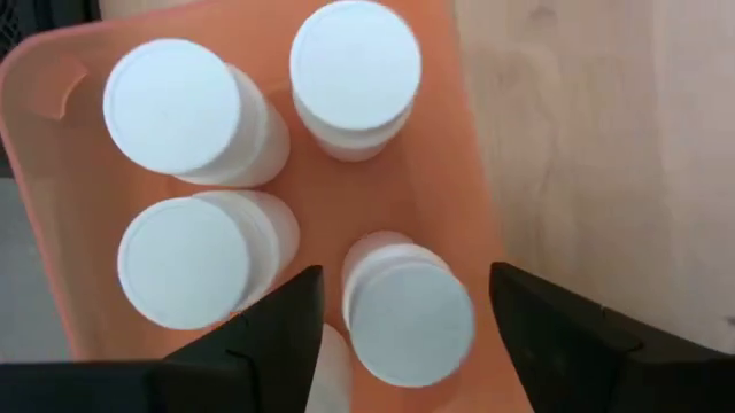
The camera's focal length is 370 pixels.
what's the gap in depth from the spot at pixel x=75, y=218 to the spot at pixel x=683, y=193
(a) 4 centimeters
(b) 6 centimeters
a

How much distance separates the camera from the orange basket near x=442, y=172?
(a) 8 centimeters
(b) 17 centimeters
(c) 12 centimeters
b

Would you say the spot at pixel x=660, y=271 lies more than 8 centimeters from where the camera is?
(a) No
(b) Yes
b

